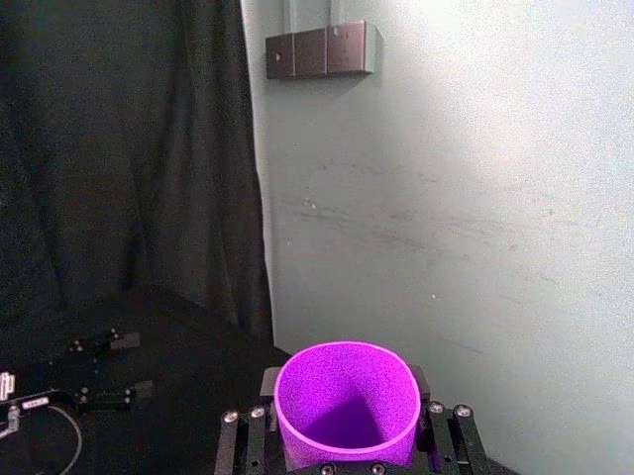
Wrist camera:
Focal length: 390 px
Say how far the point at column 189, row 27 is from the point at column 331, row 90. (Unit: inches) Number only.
13.6
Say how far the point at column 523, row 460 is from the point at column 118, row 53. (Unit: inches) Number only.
44.9
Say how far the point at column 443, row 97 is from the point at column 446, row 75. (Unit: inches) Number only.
1.4
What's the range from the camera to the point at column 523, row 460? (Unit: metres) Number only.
0.752
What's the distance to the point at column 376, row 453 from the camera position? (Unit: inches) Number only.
4.6
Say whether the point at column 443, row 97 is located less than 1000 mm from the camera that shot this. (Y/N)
Y.
